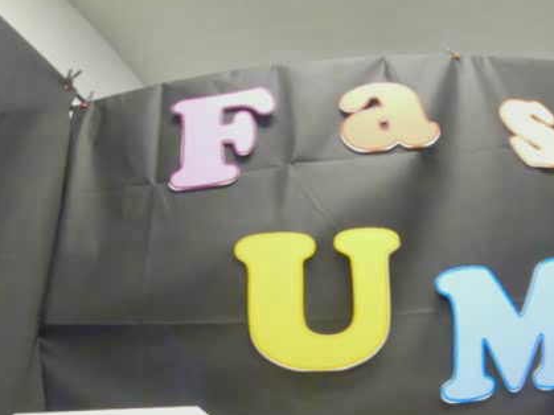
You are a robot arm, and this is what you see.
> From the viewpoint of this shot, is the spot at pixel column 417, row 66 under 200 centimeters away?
yes
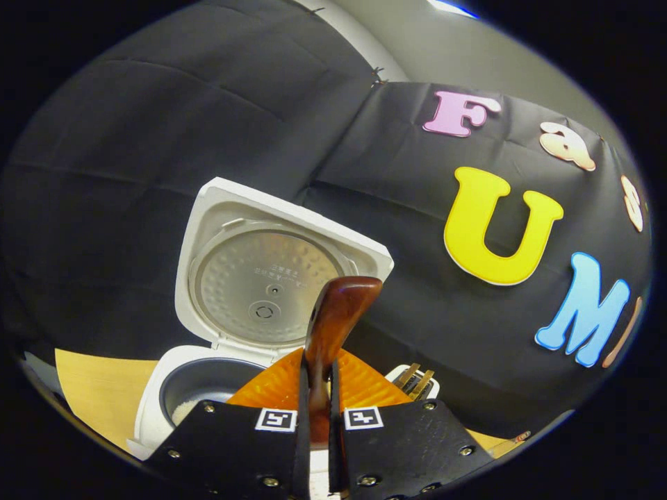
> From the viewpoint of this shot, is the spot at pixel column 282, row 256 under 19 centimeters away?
no
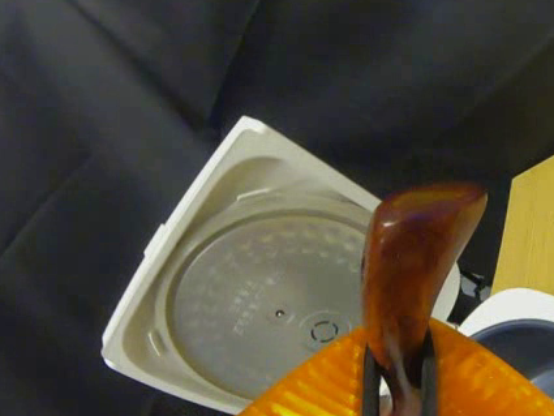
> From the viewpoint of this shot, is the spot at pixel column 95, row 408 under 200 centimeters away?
yes
